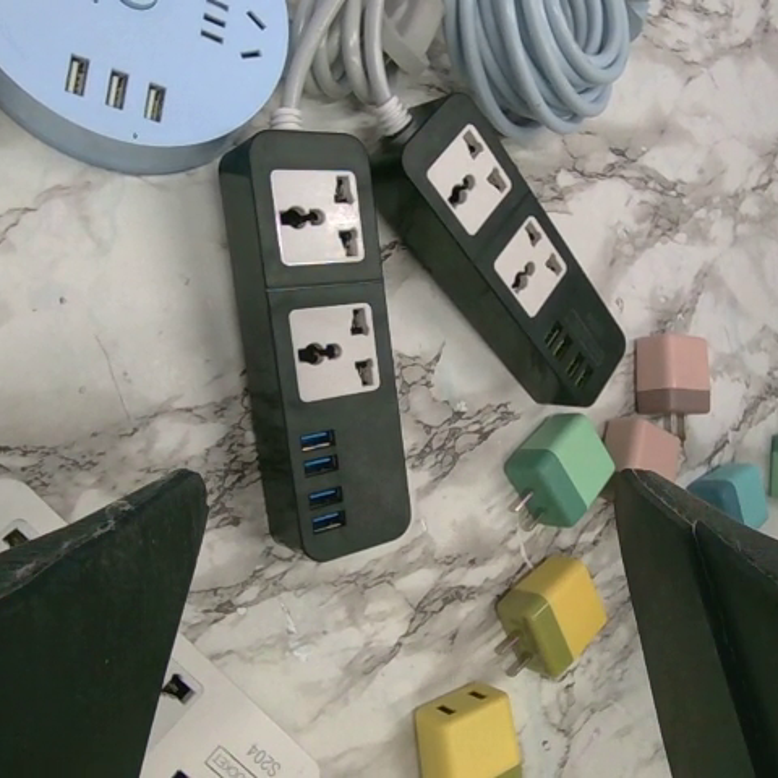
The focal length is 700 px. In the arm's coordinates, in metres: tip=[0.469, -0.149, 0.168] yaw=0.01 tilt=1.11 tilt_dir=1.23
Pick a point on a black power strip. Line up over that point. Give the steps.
Black power strip: pixel (295, 174)
Where the gripper would land: (205, 489)
Error right in the image ≈ 0.013 m
Error up in the image ≈ 0.112 m
Image right, in the arm's axes = (cos(yaw), sin(yaw)) = (cos(0.01), sin(0.01)) = (1.000, 0.010)
Image up, in the arm's axes = (-sin(yaw), cos(yaw)) = (-0.010, 1.000)
Move = error right × image right + error up × image up = 0.013 × (1.000, 0.010) + 0.112 × (-0.010, 1.000) = (0.012, 0.112) m
Goal = tip + move = (0.469, -0.149) + (0.012, 0.112) = (0.481, -0.037) m
Distance to move = √(0.012² + 0.112²) = 0.113 m
Already lined up (within 0.02 m)? 0.113 ≥ 0.02, so no
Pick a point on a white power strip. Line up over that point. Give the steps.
White power strip: pixel (214, 736)
Where the gripper would land: (205, 489)
Error right in the image ≈ -0.002 m
Error up in the image ≈ -0.084 m
Image right, in the arm's axes = (cos(yaw), sin(yaw)) = (cos(0.01), sin(0.01)) = (1.000, 0.010)
Image up, in the arm's axes = (-sin(yaw), cos(yaw)) = (-0.010, 1.000)
Move = error right × image right + error up × image up = -0.002 × (1.000, 0.010) + (-0.084) × (-0.010, 1.000) = (-0.001, -0.084) m
Goal = tip + move = (0.469, -0.149) + (-0.001, -0.084) = (0.468, -0.233) m
Distance to move = √((-0.001)² + (-0.084)²) = 0.084 m
Already lined up (within 0.02 m)? 0.084 ≥ 0.02, so no
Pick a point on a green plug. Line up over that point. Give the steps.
Green plug: pixel (558, 469)
Where the gripper would land: (205, 489)
Error right in the image ≈ 0.160 m
Error up in the image ≈ 0.009 m
Image right, in the arm's axes = (cos(yaw), sin(yaw)) = (cos(0.01), sin(0.01)) = (1.000, 0.010)
Image up, in the arm's axes = (-sin(yaw), cos(yaw)) = (-0.010, 1.000)
Move = error right × image right + error up × image up = 0.160 × (1.000, 0.010) + 0.009 × (-0.010, 1.000) = (0.160, 0.011) m
Goal = tip + move = (0.469, -0.149) + (0.160, 0.011) = (0.629, -0.138) m
Distance to move = √(0.160² + 0.011²) = 0.160 m
Already lined up (within 0.02 m)? 0.160 ≥ 0.02, so no
